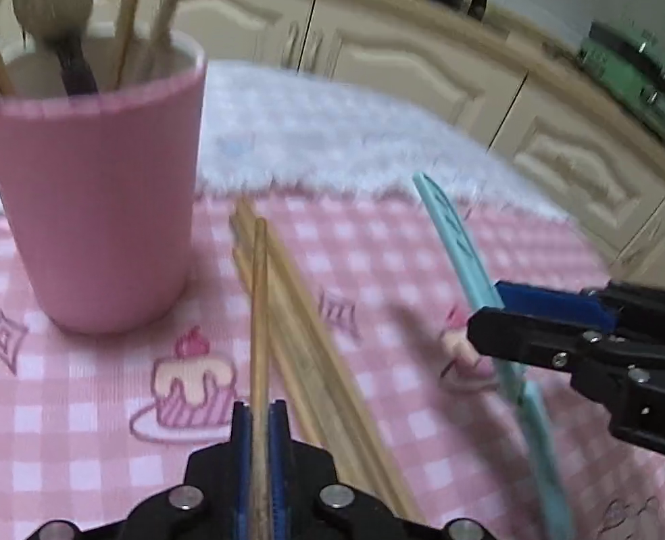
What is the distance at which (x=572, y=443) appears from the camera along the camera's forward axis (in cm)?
19.7

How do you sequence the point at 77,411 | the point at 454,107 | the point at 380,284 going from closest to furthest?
1. the point at 77,411
2. the point at 380,284
3. the point at 454,107

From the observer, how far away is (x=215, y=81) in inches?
13.22

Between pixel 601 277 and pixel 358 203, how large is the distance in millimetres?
243

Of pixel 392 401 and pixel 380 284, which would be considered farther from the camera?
pixel 380 284

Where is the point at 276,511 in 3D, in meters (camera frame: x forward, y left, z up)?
(0.071, 0.010, -0.047)

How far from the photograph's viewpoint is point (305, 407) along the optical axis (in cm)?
16.4

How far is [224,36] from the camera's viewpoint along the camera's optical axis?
29.19 inches

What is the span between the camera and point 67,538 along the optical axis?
51 mm

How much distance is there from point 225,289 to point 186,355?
0.133 feet

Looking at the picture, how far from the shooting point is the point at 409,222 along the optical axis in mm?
274

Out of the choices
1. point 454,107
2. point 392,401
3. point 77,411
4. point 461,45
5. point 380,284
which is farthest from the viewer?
point 454,107

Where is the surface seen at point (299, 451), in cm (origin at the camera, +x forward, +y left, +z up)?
(9.2, 0.7, -4.3)

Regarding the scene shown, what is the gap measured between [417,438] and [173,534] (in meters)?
0.133

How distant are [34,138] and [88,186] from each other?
23mm

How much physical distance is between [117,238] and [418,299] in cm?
16.1

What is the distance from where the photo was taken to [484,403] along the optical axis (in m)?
0.197

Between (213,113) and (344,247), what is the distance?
156 mm

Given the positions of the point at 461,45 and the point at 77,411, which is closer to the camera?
the point at 77,411

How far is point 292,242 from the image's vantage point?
228mm

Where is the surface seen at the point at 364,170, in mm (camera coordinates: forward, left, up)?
(291, -24, 71)

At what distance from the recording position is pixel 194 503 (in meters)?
0.069

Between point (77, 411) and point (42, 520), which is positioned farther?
point (77, 411)
